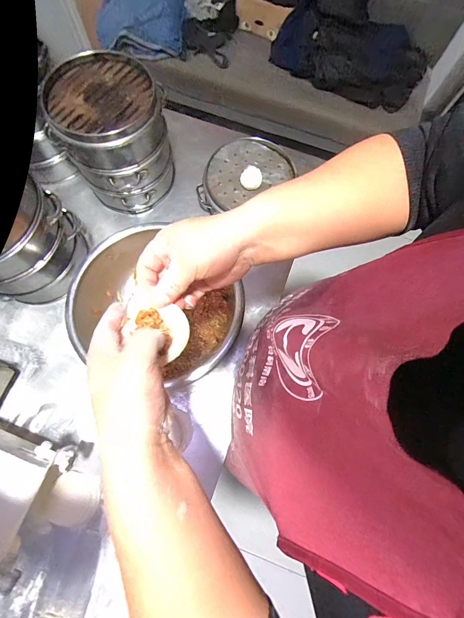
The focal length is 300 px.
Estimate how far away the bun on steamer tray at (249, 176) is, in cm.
60.4
